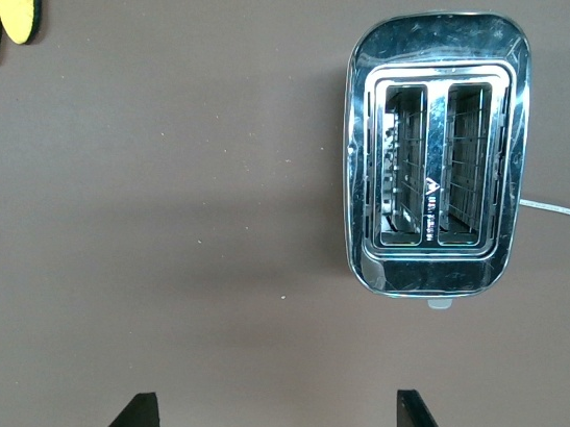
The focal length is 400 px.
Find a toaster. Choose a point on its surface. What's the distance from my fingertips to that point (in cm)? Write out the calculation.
Where the fingertips would meet: pixel (278, 398), depth ≈ 16.4 cm
Toaster: pixel (438, 155), depth ≈ 34.7 cm
Ahead = object depth - fingertip depth = 34.7 - 16.4 = 18.3 cm
Right of the fingertips ≈ 12.6 cm
Down from the fingertips ≈ -14.3 cm
Total distance = sqrt(ahead^2 + right^2 + down^2) = sqrt(18.3^2 + 12.6^2 + (-14.3)^2) = 26.4 cm
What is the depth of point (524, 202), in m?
0.519
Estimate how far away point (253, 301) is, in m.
0.597
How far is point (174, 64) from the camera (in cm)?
51.9
